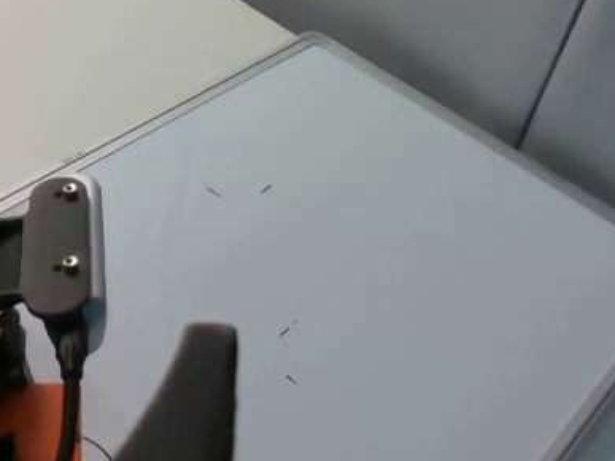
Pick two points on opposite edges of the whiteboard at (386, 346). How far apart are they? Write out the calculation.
Physical size ≈ 38.7 cm
Edge pixels: (79, 160), (564, 454)
Size in pixels = √((564 − 79)² + (454 − 160)²) = 567 px
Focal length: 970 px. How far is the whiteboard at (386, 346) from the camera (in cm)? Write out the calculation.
Depth = focal length × physical size / size in pixels = 970 × 38.7 / 567 = 66.2 cm
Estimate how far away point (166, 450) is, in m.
0.085
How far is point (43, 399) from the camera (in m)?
0.450
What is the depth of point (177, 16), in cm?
92.7
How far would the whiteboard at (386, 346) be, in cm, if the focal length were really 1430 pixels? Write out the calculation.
Depth = focal length × physical size / size in pixels = 1430 × 38.7 / 567 = 97.6 cm
